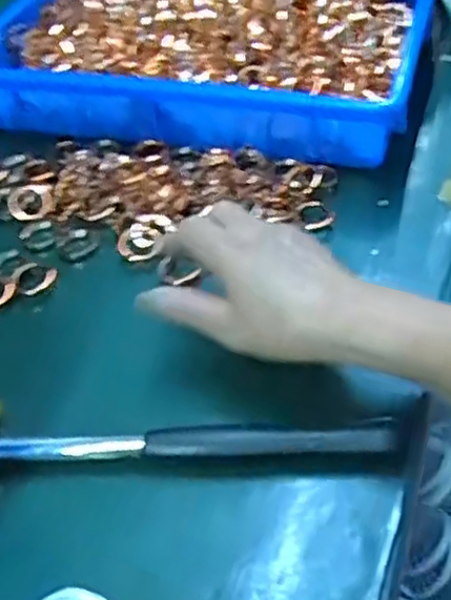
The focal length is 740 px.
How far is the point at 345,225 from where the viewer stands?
499 millimetres

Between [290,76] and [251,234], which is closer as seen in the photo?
[251,234]

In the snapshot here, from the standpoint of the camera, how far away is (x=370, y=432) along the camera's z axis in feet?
1.255

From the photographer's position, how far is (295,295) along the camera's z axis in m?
0.368

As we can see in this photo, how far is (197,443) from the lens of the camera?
1.279ft

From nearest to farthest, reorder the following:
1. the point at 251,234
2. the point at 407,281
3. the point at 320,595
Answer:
the point at 320,595 < the point at 251,234 < the point at 407,281

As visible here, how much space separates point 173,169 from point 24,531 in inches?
10.49

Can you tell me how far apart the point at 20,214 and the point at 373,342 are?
289 mm

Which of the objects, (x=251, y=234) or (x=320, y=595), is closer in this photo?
(x=320, y=595)

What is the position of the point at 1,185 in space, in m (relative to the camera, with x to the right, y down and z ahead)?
(-0.169, -0.087, 0.562)

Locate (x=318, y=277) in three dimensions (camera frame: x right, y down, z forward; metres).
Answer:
(0.047, -0.011, 0.373)

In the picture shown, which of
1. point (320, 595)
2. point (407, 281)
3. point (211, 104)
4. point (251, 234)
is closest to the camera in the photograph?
point (320, 595)

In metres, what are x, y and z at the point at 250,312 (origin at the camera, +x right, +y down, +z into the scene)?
(0.013, 0.006, 0.376)

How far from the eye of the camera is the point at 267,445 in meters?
0.382

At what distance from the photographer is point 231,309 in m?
0.383

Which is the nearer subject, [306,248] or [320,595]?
[320,595]

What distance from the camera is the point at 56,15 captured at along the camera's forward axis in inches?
25.33

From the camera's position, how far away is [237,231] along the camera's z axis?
388 millimetres

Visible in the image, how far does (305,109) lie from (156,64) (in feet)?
0.508

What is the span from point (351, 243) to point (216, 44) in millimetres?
225

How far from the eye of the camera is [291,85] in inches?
22.43

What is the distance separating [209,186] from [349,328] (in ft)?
0.660

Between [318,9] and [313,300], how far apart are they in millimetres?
342
